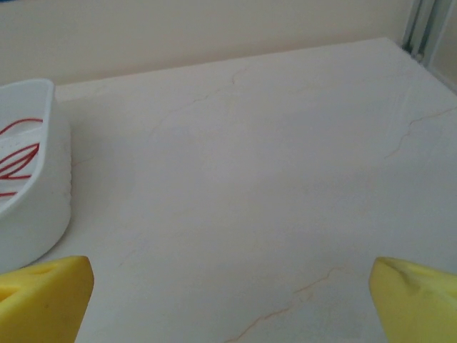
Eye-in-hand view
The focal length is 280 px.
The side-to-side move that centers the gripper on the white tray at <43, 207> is 5.4 inches left.
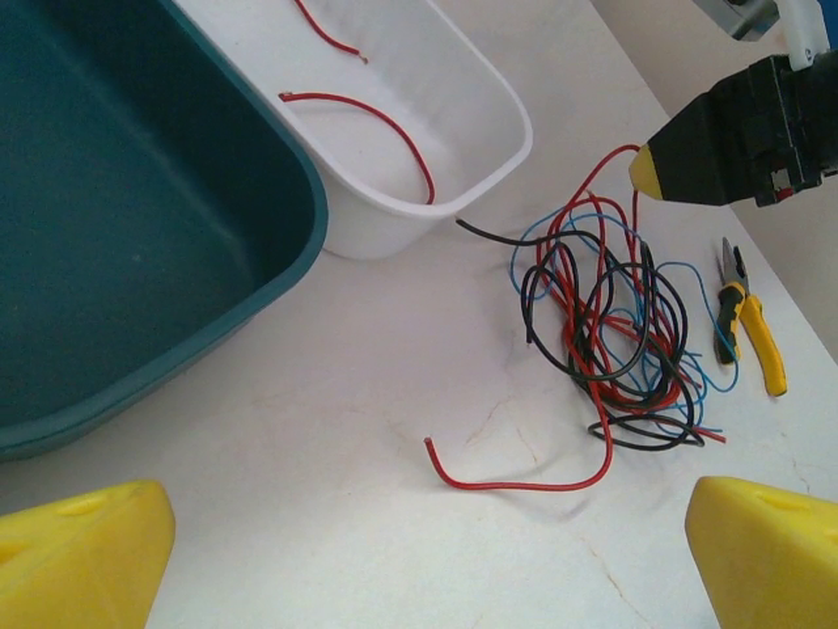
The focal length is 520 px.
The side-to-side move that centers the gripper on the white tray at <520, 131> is 2.2 inches right.
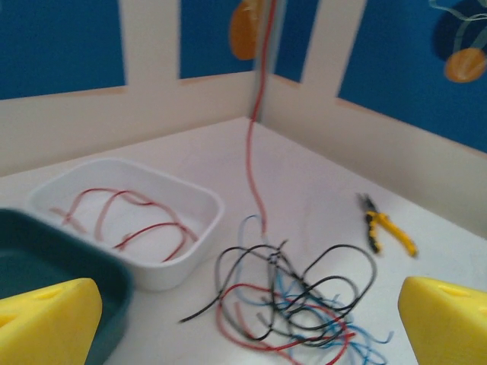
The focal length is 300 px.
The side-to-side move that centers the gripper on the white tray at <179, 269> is 3.1 inches left.
